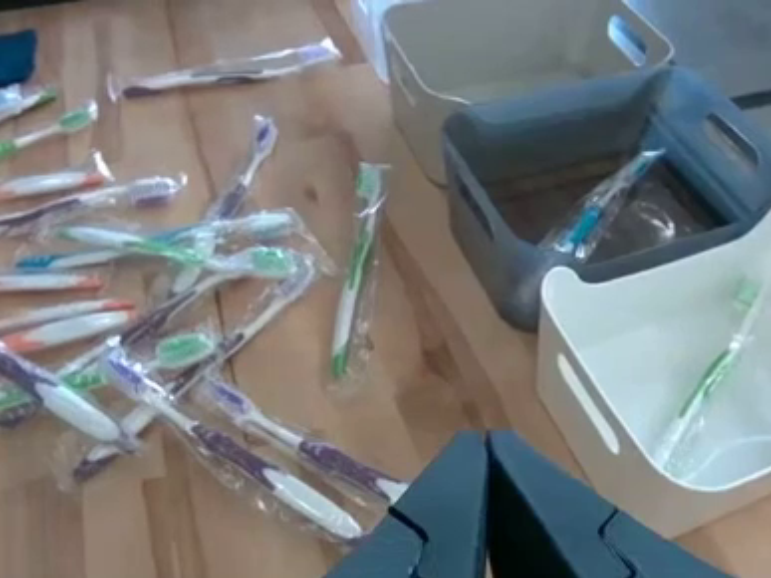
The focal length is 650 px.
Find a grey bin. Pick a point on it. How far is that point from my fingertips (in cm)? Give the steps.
Where the fingertips would meet: at (497, 462), depth ~ 10.9 cm
Grey bin: at (538, 146), depth ~ 45.5 cm
Forward = object depth - fingertip depth = 45.5 - 10.9 = 34.6 cm
Right of the fingertips ~ 6.3 cm
Down from the fingertips ~ -16.3 cm
Total distance = sqrt(forward**2 + right**2 + down**2) = sqrt(34.6**2 + 6.3**2 + (-16.3)**2) = 38.8 cm
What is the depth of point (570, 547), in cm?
6.7
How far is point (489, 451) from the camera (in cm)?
9.5
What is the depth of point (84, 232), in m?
0.445
